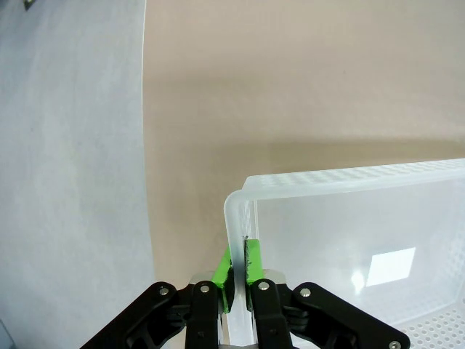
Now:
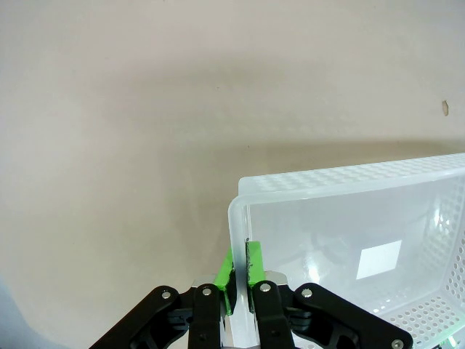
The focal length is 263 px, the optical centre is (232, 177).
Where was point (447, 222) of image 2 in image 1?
out of view
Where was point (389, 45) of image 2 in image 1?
out of view
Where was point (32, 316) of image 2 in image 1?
out of view
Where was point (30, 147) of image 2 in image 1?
[346, 195]
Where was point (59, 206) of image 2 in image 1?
[364, 260]
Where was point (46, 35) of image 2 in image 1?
[387, 65]
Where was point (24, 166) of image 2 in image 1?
[326, 216]
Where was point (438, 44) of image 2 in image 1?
out of view
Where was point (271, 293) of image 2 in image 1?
on the gripper
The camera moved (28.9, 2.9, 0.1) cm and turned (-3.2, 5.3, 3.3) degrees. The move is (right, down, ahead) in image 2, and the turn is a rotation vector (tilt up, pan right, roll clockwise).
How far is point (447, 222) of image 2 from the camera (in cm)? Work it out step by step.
Same point in image 1: out of view, so can't triangulate
Estimated depth ≈ 21.3 cm
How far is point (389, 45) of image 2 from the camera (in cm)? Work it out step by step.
Same point in image 1: out of view, so can't triangulate
Estimated depth ≈ 17.9 cm
